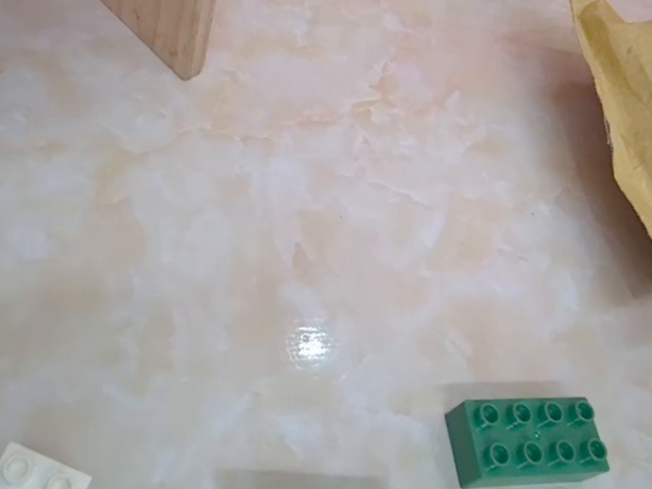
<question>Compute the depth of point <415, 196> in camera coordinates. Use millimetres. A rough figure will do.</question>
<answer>358mm</answer>
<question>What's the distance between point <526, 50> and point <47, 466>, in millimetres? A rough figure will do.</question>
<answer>391mm</answer>
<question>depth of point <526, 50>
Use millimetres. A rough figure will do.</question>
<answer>456mm</answer>
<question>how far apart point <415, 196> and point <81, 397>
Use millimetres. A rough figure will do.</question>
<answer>202mm</answer>
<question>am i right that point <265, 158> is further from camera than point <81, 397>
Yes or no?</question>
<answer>yes</answer>
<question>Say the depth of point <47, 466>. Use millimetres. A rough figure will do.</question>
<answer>215mm</answer>
